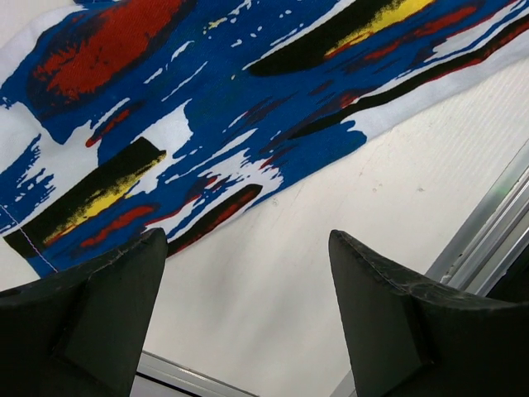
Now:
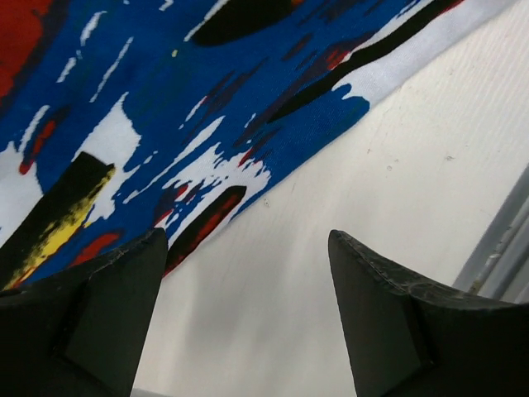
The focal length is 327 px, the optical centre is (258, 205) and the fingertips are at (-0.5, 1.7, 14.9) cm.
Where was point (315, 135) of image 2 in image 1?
[322, 155]
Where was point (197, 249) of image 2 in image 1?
[213, 230]
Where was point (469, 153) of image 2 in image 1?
[436, 188]
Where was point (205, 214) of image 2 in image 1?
[226, 203]
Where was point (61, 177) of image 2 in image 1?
[117, 154]
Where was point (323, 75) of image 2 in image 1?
[336, 111]
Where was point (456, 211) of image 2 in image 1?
[421, 233]
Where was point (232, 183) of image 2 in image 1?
[252, 181]
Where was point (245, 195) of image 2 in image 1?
[260, 193]
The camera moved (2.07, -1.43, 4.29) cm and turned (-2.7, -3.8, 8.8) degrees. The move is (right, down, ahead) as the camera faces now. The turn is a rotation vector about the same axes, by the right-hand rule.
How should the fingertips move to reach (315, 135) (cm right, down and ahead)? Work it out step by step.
Same point in image 1: (322, 155)
Lens distortion: small
Corrected for the turn = (322, 155) rotated by (2.7, 3.8, -8.8) degrees = (336, 127)
Parallax in x = 336 − 315 = 21 px
Pixels from centre = 336 − 258 = 78 px
Depth = (focal length × move right − pixels from centre × move ahead) ÷ parallax = (327 × 2.07 − 78 × 4.29) ÷ 21 = (676.89 − 334.62) ÷ 21 = 342.27 ÷ 21 = 16.3 cm
Right of the camera = (x − centre x) × depth ÷ focal length = (315 − 258) × 16.3 ÷ 327 = 2.8 cm
Down from the camera = (y − centre y) × depth ÷ focal length = (135 − 205) × 16.3 ÷ 327 = -3.5 cm
Offset = (right, down, depth) − fingertips = (2.8, -3.5, 16.3) − (-0.5, 1.7, 14.9) = (3.3, -5.2, 1.4) cm
Would closing now pinch that exact spot? no
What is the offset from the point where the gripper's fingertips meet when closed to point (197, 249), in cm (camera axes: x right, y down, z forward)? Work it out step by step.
Same point in image 1: (213, 230)
Lens distortion: small
Corrected for the turn = (213, 230) rotated by (2.7, 3.8, -8.8) degrees = (238, 219)
Parallax in x = 238 − 197 = 41 px
Pixels from centre = 238 − 258 = -20 px
Depth = (focal length × move right − pixels from centre × move ahead) ÷ parallax = (327 × 2.07 − (-20) × 4.29) ÷ 41 = (676.89 − (-85.8)) ÷ 41 = 762.69 ÷ 41 = 18.6 cm
Right of the camera = (x − centre x) × depth ÷ focal length = (197 − 258) × 18.6 ÷ 327 = -3.5 cm
Down from the camera = (y − centre y) × depth ÷ focal length = (249 − 205) × 18.6 ÷ 327 = 2.5 cm
Offset = (right, down, depth) − fingertips = (-3.5, 2.5, 18.6) − (-0.5, 1.7, 14.9) = (-3.0, 0.8, 3.7) cm
Would closing now pinch that exact spot? no
